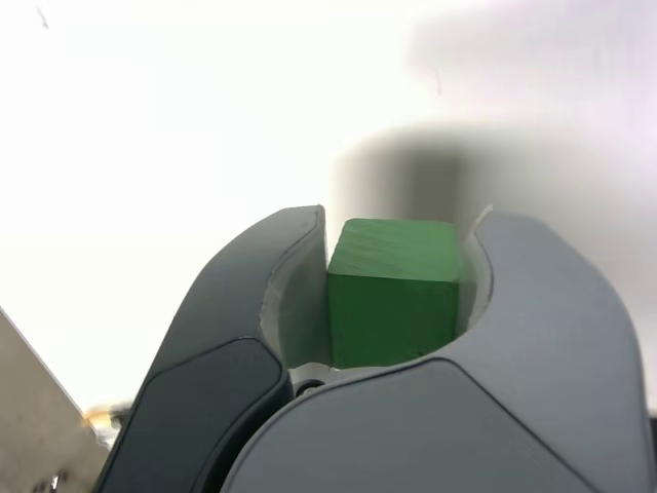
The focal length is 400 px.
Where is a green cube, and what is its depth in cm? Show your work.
Location: (414, 317)
Edge pixels: (327, 293), (457, 293)
Apparent span = 457 - 327 = 130 px
True span: about 3.6 cm
Distance from the camera = focal length * true span / apparent span = 400 * 3.6 / 130 = 11.1 cm
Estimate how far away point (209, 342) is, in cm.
7.6
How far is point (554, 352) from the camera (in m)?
0.062
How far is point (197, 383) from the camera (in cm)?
6.9
